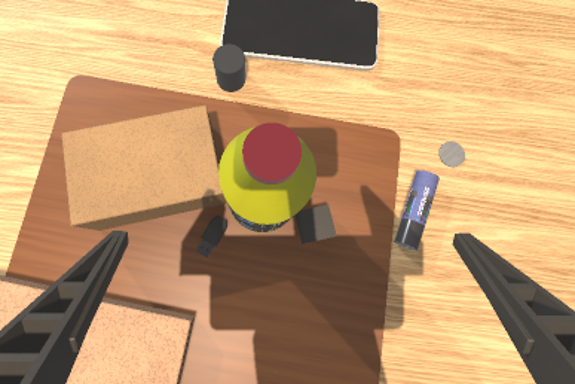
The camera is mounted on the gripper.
Aiming the tool tip at the box near (109,362) without moving forward requires 12.9 cm to the left and 20.4 cm down.
The forward offset of the battery from the gripper's fingertips along the gripper's pointing direction is 20.3 cm.
Distance from the fingertips to the box near (141,168): 22.0 cm.
